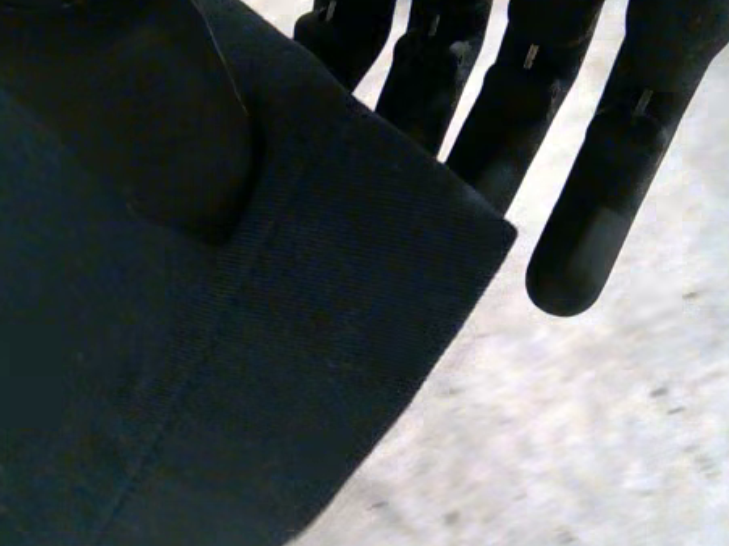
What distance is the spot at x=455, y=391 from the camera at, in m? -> 0.581 meters.
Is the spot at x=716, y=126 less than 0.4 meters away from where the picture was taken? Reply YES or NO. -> NO.
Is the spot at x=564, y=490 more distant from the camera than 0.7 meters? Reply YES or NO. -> NO.
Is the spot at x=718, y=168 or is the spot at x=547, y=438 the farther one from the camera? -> The spot at x=718, y=168.
